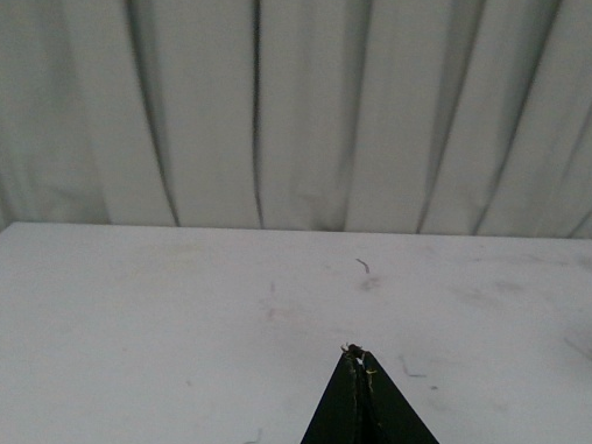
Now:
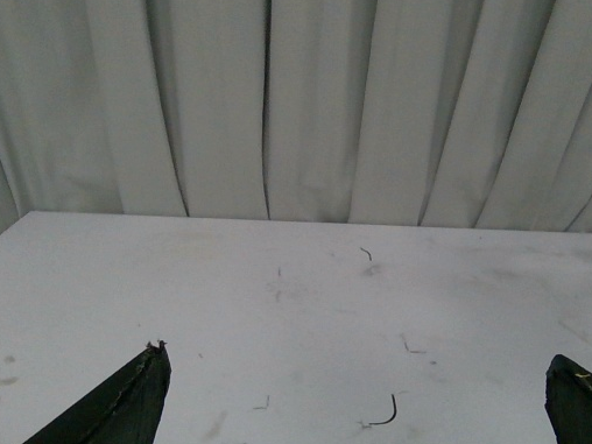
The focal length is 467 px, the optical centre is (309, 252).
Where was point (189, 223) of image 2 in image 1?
[178, 233]
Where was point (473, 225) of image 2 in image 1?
[474, 232]
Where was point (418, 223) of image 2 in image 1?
[418, 230]
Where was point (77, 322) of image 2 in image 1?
[59, 346]
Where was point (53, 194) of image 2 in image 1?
[35, 204]
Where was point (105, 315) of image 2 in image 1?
[89, 337]
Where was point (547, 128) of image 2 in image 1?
[551, 134]
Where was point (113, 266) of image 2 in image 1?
[98, 282]
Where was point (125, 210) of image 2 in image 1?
[111, 220]
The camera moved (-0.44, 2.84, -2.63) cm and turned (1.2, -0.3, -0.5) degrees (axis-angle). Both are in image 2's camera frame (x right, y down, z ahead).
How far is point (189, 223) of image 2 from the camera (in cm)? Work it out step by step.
Same point in image 1: (178, 233)
Lens distortion: small
Corrected for the turn = (178, 233) rotated by (-1.2, 0.3, 0.5) degrees = (181, 242)
Shift in y = 242 - 223 = 19 px
Pixels from centre = 242 - 252 = -10 px
Depth = (focal length * move down - pixels from centre * move ahead) / shift = (467 * 2.84 - (-10) * (-2.63)) / 19 = (1326.28 - 26.3) / 19 = 1299.98 / 19 = 68.4 cm
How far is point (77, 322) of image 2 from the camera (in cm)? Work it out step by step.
Same point in image 1: (59, 346)
Lens distortion: small
Corrected for the turn = (59, 346) rotated by (-1.2, 0.3, 0.5) degrees = (60, 354)
Shift in y = 354 - 322 = 32 px
Pixels from centre = 354 - 252 = 102 px
Depth = (focal length * move down - pixels from centre * move ahead) / shift = (467 * 2.84 - 102 * (-2.63)) / 32 = (1326.28 - (-268.26)) / 32 = 1594.54 / 32 = 49.8 cm
